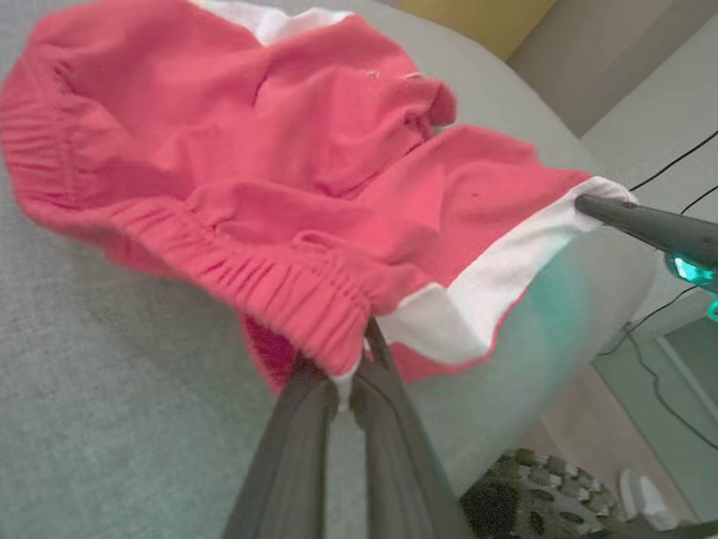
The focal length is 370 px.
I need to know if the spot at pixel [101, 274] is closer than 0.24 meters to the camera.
yes

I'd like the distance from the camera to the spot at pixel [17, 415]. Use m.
0.099 meters

